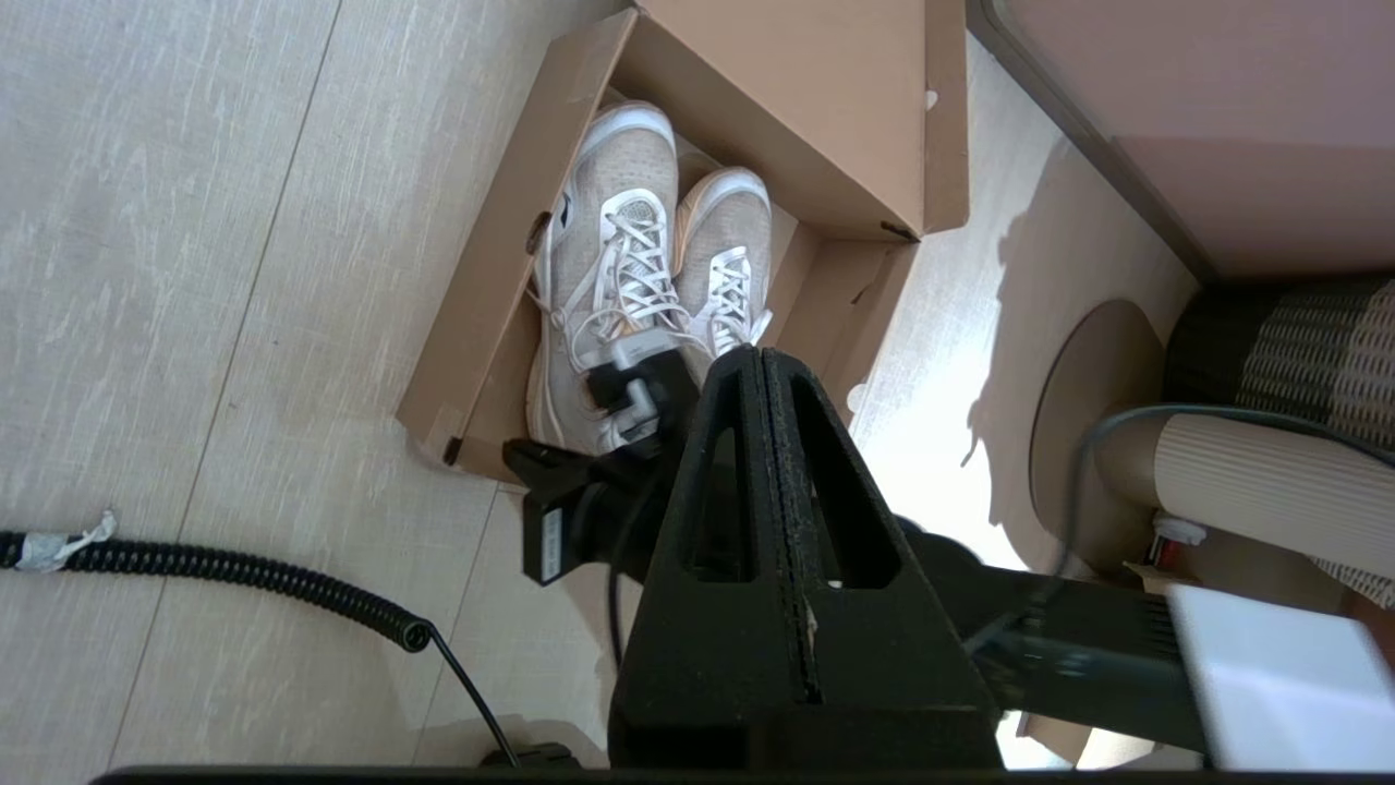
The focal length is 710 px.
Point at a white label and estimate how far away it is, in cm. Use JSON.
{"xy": [554, 514], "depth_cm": 34.1}
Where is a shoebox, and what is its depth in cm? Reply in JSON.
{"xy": [807, 88], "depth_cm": 52.9}
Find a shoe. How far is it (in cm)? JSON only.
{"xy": [603, 274], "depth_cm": 49.8}
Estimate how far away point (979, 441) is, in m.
0.95
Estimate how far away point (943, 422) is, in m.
0.89
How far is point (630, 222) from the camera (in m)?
0.51
